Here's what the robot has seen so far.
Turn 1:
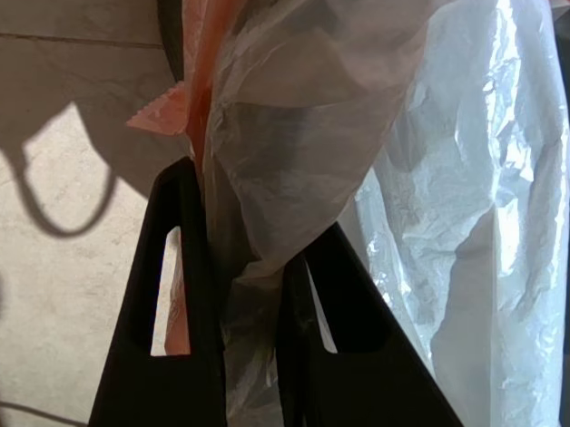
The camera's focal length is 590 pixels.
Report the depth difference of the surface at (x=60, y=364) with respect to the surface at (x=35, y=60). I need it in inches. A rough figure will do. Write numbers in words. Five inches
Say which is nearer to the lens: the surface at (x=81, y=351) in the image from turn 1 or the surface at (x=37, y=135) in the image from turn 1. The surface at (x=37, y=135) in the image from turn 1
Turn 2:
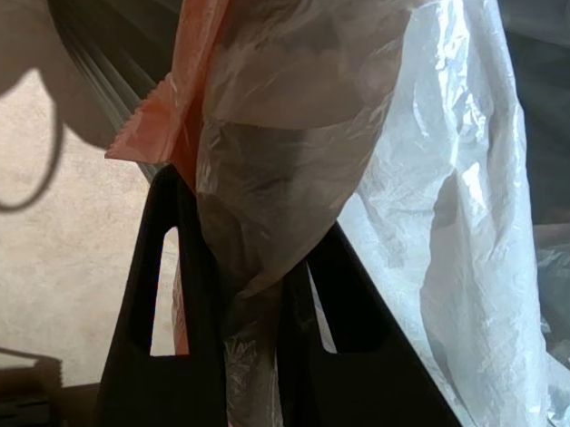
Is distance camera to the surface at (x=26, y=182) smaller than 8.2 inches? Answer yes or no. No
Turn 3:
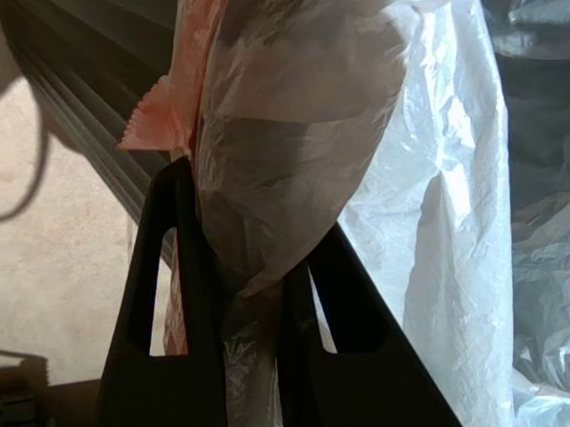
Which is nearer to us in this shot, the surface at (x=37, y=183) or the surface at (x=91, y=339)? The surface at (x=37, y=183)
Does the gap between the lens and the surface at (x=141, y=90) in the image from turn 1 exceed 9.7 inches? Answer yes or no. Yes
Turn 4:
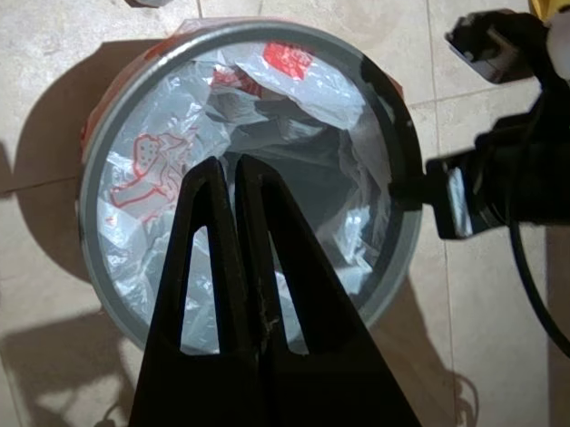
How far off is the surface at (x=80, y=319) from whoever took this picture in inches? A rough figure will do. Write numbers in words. Twenty-seven inches
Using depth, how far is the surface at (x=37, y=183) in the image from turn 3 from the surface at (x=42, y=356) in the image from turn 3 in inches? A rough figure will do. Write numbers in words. Seven inches
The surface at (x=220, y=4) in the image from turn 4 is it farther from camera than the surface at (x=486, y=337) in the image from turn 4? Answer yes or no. No
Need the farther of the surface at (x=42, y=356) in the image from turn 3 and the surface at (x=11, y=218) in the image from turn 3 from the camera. The surface at (x=42, y=356) in the image from turn 3
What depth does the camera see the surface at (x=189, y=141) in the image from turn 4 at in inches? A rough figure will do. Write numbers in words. Seventeen inches
